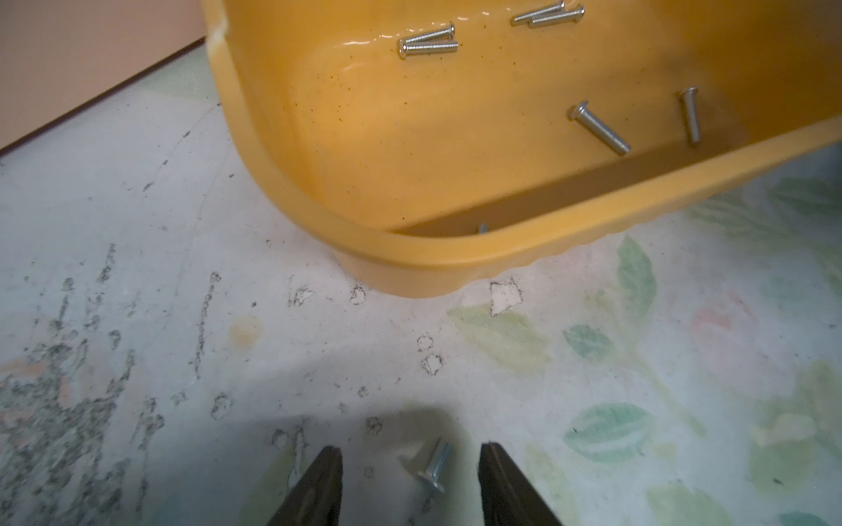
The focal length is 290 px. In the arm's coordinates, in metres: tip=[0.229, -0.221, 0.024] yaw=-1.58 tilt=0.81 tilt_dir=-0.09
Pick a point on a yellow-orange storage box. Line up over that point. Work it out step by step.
Yellow-orange storage box: pixel (410, 254)
Going straight down, the gripper lands at: (409, 438)
Error right in the picture ~ -0.005 m
Error up in the picture ~ 0.041 m
Picture right, in the arm's axes = (cos(yaw), sin(yaw)) = (cos(-1.58), sin(-1.58)) = (-0.009, -1.000)
Picture up, in the arm's axes = (-sin(yaw), cos(yaw)) = (1.000, -0.009)
Move = error right * picture right + error up * picture up = -0.005 * (-0.009, -1.000) + 0.041 * (1.000, -0.009) = (0.041, 0.005) m
Goal = tip + move = (0.229, -0.221) + (0.041, 0.005) = (0.270, -0.216) m
Distance to move = sqrt(0.041**2 + 0.005**2) = 0.041 m
Lined up before the move (within 0.02 m)? 0.041 >= 0.02, so no
